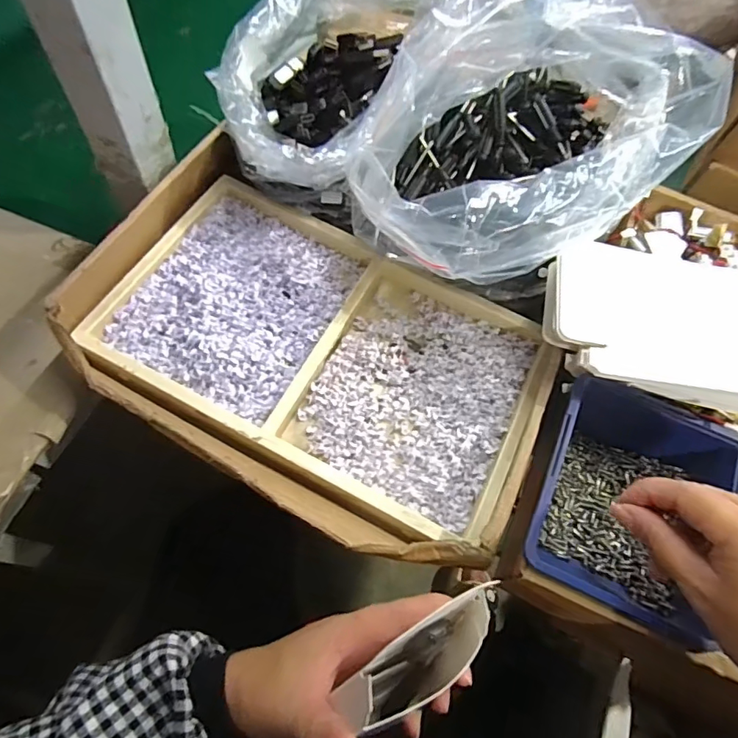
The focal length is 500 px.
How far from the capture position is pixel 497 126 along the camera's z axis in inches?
16.58

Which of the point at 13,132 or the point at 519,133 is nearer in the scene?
the point at 519,133

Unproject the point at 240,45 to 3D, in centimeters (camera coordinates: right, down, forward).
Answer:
(-9.3, -23.5, 36.0)

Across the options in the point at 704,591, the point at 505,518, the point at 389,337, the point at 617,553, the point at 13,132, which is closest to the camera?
the point at 704,591

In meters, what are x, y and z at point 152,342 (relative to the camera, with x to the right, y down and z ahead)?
(-0.163, -0.020, 0.373)

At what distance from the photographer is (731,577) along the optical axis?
0.230 m

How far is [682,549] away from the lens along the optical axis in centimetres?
25.4

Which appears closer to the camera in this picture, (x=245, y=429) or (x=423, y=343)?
(x=245, y=429)

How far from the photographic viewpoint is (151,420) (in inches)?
13.19

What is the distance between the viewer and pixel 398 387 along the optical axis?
38.7 cm

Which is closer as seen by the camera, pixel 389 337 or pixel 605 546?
pixel 605 546

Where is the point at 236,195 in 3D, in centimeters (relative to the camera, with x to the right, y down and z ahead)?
(-11.8, -15.4, 44.1)

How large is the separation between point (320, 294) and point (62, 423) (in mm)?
216

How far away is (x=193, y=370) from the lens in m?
0.363

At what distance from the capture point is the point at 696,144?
30.7 centimetres

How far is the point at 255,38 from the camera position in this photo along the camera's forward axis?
1.203 feet

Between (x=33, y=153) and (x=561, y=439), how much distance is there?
0.557m

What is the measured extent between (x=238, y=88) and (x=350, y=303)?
0.176 meters

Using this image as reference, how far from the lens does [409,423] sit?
37.8 cm

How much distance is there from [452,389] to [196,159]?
280mm

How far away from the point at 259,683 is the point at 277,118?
42.9 centimetres

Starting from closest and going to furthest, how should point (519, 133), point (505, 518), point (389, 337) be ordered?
1. point (505, 518)
2. point (389, 337)
3. point (519, 133)

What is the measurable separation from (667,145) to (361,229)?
0.697 feet
